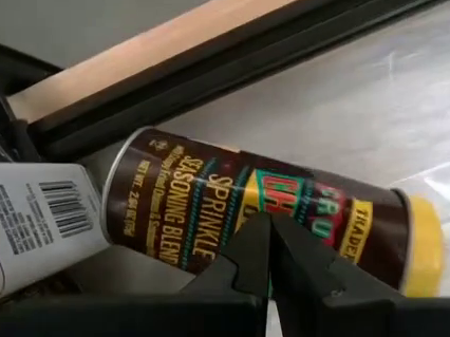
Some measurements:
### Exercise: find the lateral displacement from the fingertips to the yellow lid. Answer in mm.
42 mm right

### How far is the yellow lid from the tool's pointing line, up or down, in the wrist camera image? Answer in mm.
9 mm down

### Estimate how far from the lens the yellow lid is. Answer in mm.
101 mm

